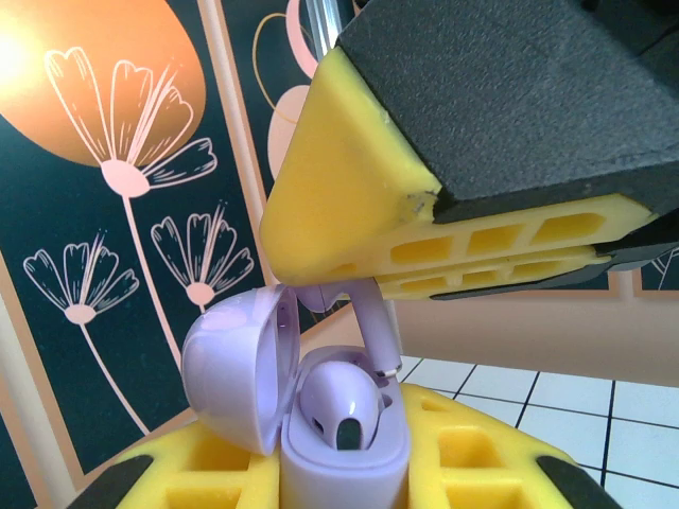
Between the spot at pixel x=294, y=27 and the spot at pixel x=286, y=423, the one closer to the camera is the spot at pixel x=286, y=423.
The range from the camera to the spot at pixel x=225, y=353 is 62 millimeters.
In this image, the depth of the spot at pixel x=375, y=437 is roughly 63 millimeters.
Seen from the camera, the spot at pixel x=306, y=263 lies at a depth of 75 millimeters.
